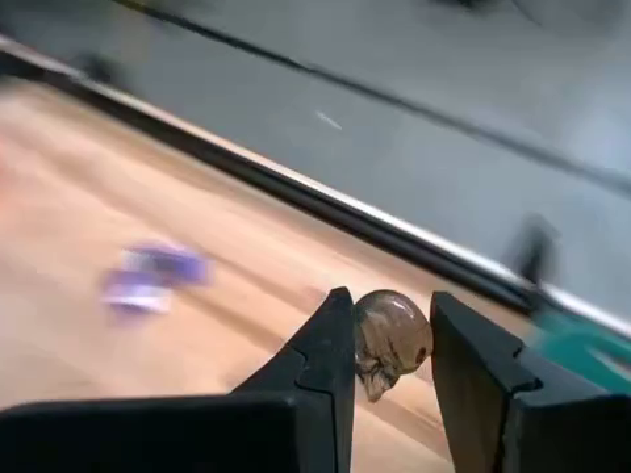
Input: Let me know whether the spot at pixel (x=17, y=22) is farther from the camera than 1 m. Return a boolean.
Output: true
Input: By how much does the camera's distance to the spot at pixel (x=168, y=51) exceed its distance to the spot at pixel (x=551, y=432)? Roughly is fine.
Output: 2.2 m
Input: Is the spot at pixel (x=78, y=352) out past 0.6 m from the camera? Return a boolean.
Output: false
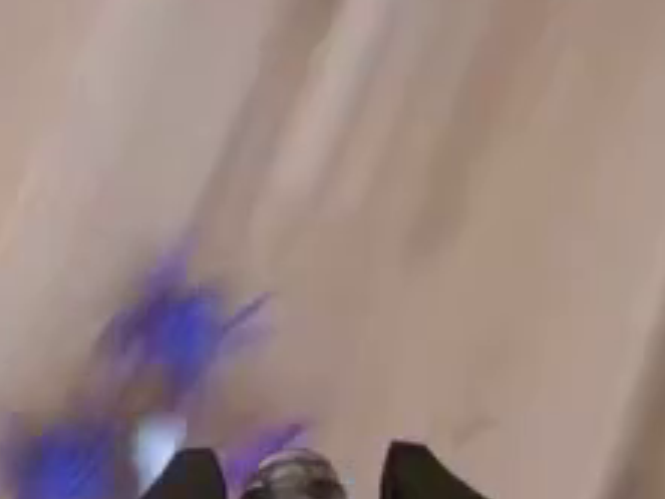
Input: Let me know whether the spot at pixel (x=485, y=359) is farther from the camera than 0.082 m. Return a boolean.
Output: true
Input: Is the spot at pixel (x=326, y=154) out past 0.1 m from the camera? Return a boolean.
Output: true
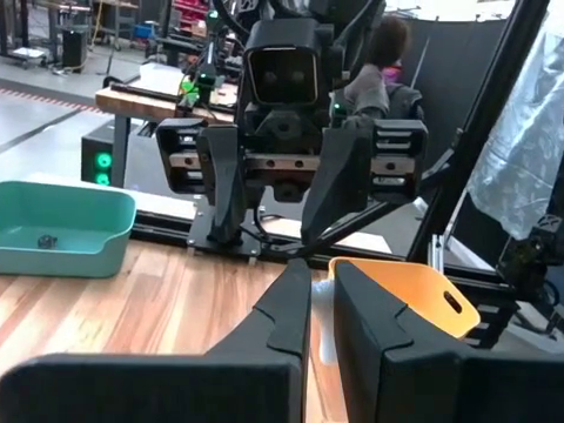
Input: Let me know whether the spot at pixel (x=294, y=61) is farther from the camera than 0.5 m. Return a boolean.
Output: false
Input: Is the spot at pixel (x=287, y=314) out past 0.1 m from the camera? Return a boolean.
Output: false
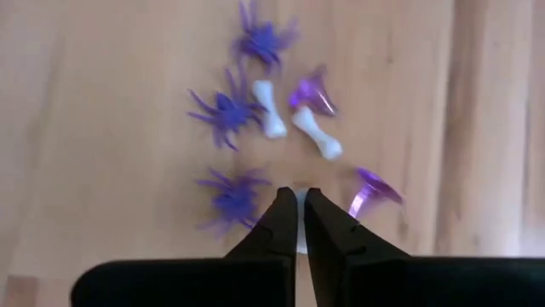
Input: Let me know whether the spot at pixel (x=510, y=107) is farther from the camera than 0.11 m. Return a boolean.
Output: true
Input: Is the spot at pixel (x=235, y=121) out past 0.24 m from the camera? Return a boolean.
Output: false
